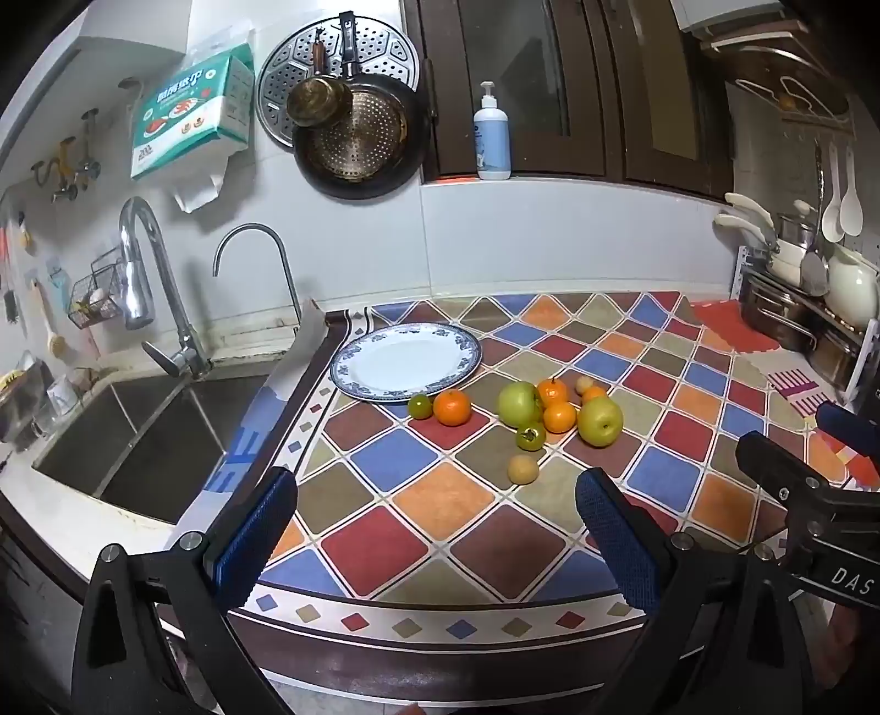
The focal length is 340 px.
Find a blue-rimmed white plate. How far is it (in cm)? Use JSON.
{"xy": [395, 363], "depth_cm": 49.7}
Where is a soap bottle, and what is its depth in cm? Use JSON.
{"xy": [490, 122], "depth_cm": 44.8}
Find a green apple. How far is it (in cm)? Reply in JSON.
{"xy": [600, 418], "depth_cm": 29.9}
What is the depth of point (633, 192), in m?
0.49
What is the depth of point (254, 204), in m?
0.51
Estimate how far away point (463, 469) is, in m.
0.32
